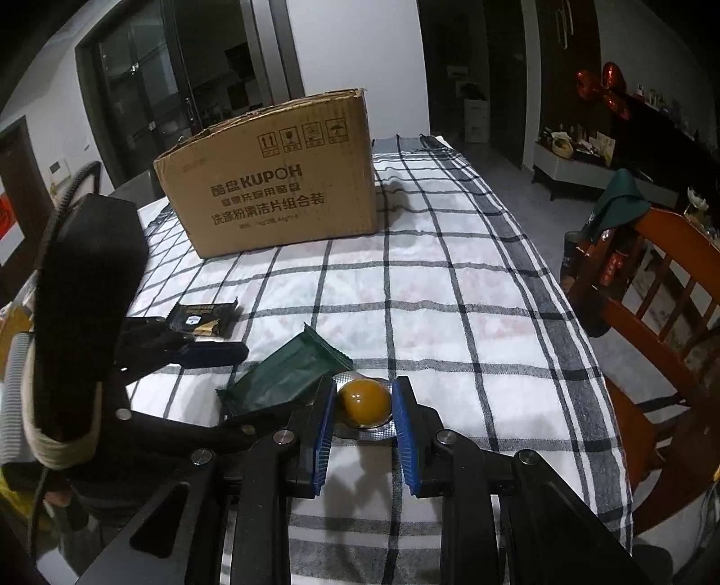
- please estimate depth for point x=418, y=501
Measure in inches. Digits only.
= 5
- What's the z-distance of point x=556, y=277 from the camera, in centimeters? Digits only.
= 118
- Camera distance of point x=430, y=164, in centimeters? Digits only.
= 43
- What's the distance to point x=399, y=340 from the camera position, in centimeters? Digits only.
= 20
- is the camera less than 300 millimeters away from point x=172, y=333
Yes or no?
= Yes.
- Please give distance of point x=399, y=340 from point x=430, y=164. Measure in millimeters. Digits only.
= 373
